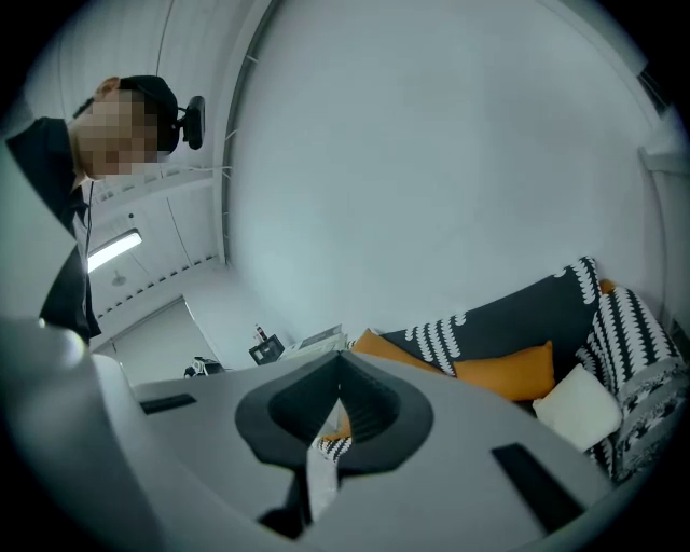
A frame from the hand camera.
What is the true 3D distance from point <400, 191> to point <229, 292>? Reply in plain English.
Answer: Around 126.1 inches.
Which lies at the greater depth: point <229, 292> or point <369, 129>? Reply in plain English.
Answer: I'd go with point <229, 292>.
What depth does the camera see point <234, 157> at? Reply in plain English.
Answer: The depth is 50.3 inches.
How far away from the viewer does point <400, 191> sit? Reply in plain English.
Answer: 22.4 inches, roughly.
Can you measure point <353, 217> to point <234, 157>? Reply in plain English.
Answer: Straight line: 61.5 inches.
